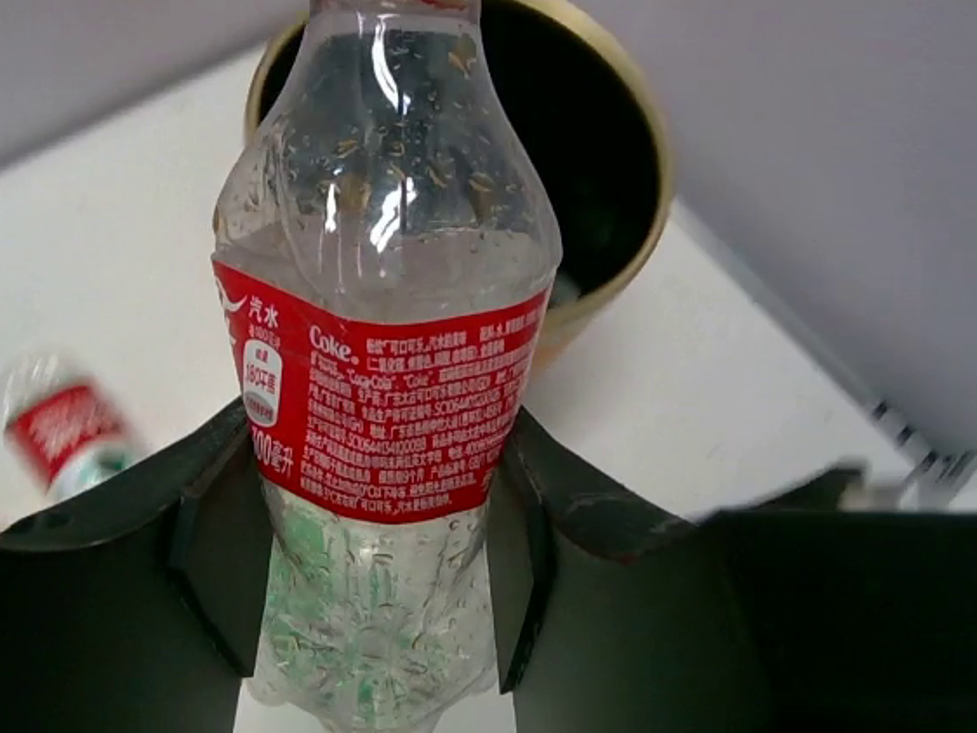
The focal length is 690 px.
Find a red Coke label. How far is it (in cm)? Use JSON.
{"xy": [379, 421], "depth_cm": 9.7}
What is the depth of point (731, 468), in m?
0.573
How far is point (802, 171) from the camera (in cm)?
61.3
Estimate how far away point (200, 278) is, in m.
0.569
